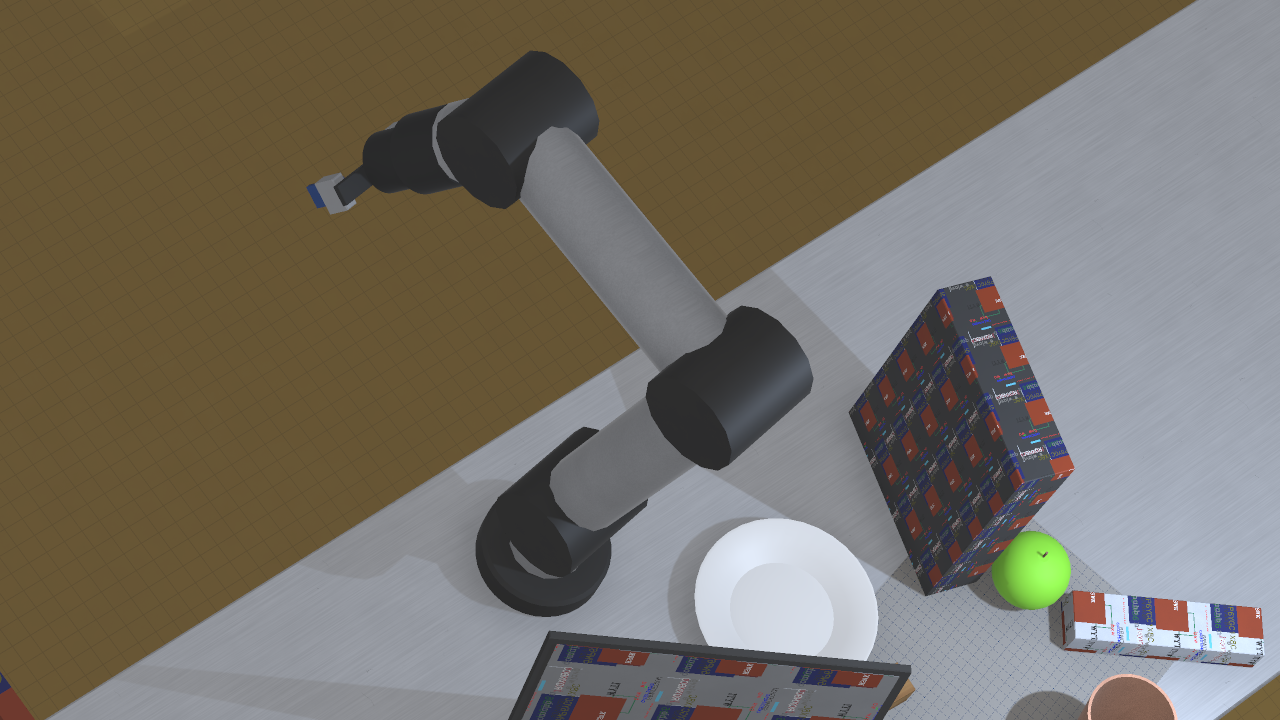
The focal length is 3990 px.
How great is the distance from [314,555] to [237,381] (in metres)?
0.878

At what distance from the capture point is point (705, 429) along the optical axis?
10.971ft

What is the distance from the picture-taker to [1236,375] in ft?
13.518

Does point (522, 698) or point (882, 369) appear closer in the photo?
point (522, 698)

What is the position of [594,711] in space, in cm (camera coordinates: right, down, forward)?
(-4.2, 32.3, 367.2)

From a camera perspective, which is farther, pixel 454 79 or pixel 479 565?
pixel 454 79

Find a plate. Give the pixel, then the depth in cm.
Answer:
(786, 593), 387.7 cm

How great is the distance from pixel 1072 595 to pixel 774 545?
0.984 feet

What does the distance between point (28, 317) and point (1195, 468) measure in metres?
1.382

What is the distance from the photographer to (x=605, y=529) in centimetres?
368.6

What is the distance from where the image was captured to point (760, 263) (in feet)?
15.967

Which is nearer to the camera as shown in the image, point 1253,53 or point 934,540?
point 934,540

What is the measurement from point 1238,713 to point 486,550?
1.331 meters

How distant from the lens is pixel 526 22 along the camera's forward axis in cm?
492.8

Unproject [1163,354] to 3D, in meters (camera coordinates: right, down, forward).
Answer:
(0.538, -0.006, 4.108)

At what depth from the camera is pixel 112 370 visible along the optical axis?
4588mm

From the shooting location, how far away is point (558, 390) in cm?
472.3

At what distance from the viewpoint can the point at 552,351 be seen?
186.72 inches
